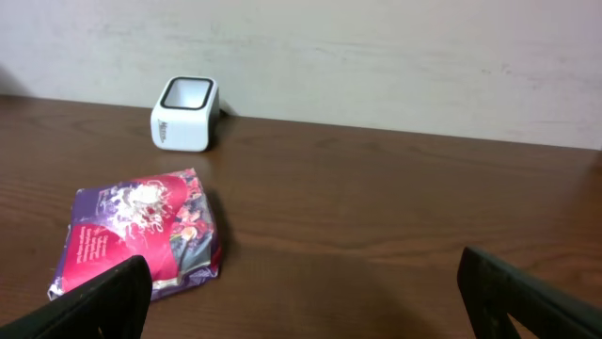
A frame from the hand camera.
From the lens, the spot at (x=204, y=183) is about 41.8 centimetres away.
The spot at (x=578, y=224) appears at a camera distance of 39.3 centimetres.
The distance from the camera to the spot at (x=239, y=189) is 41.0 centimetres.
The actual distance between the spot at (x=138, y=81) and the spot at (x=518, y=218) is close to 68.6 centimetres.
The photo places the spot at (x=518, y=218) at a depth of 39.7 centimetres.
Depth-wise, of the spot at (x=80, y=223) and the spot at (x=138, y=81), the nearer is the spot at (x=80, y=223).
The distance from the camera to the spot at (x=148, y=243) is 24.1 centimetres.
